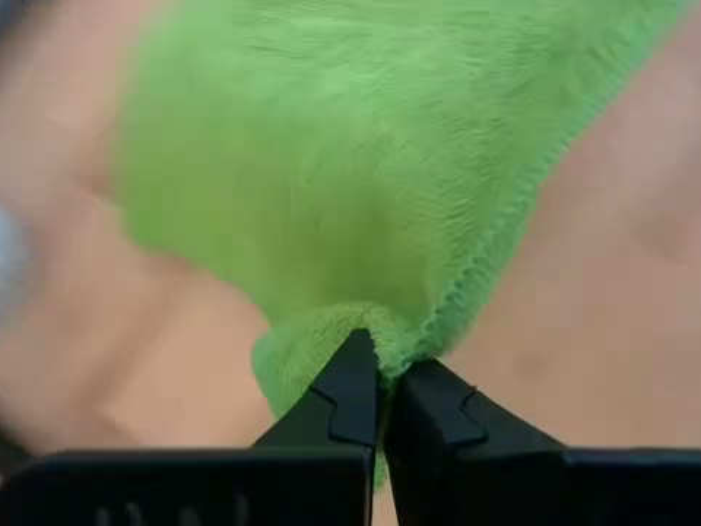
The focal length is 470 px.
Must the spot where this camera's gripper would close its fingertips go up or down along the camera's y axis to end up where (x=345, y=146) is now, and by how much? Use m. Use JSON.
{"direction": "up", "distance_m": 0.105}

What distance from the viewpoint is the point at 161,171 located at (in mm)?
366

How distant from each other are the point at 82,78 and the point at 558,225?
1.297ft

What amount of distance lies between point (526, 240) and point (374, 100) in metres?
0.156

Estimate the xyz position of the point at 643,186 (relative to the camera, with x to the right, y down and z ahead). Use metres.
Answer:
(0.223, -0.058, 0.368)

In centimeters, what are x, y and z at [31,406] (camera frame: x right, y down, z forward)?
(-25.5, 11.5, 36.2)

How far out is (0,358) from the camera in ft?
1.193

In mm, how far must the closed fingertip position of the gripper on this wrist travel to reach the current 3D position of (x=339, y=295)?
246

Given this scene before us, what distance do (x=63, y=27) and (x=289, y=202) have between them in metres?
0.240

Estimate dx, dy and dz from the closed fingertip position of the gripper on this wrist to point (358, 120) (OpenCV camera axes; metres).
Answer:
(0.000, -0.124, 0.238)

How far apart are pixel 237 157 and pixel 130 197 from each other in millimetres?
93

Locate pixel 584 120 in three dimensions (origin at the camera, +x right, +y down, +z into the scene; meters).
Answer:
(0.178, -0.108, 0.366)

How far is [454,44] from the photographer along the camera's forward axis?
359 millimetres

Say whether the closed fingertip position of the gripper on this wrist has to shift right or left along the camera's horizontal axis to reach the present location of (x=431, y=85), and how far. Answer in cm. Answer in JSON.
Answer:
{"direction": "right", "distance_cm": 5.4}

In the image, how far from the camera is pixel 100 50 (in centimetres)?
37.4

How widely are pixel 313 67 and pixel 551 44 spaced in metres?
0.179

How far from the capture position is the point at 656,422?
0.360 metres

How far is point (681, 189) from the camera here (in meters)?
0.368

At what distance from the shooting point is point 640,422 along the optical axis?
1.182ft

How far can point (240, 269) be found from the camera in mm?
364

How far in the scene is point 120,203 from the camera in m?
0.369

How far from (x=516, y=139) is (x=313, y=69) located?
15.9 cm
